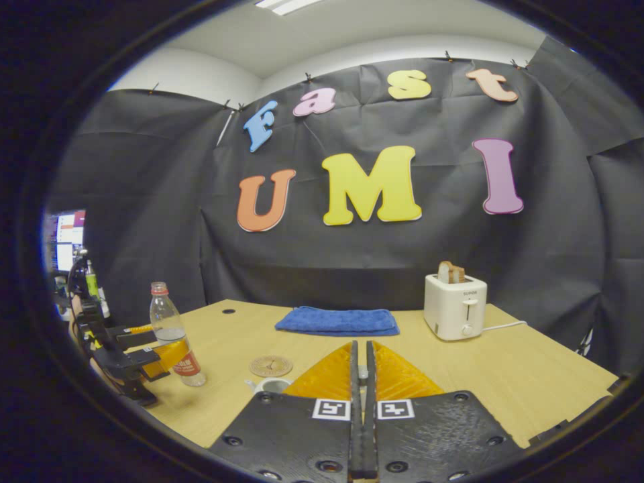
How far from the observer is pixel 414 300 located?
2.249 ft

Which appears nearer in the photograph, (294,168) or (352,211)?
(352,211)

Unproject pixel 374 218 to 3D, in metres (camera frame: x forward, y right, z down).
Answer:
(0.741, 0.178, -0.093)

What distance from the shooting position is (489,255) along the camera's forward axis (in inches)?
21.76

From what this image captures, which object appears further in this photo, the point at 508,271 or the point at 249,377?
the point at 508,271

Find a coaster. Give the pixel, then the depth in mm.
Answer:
(270,365), 398 mm

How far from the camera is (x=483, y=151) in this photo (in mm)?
530

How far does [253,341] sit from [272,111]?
3.889ft

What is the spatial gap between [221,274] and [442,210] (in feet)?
3.34

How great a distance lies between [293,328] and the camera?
61.0cm

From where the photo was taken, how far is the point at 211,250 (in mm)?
1024

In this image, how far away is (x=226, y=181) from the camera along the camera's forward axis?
3.287ft

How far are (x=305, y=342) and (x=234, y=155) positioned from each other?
1.04 m

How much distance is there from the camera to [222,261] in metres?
1.03

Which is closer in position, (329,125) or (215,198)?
(329,125)

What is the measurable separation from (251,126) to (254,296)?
99.1cm

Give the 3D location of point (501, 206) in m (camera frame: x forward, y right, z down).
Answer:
(0.511, 0.539, -0.143)

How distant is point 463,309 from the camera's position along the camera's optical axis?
40.0cm

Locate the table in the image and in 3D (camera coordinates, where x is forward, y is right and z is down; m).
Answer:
[523,382], at (0.165, 0.314, 0.254)
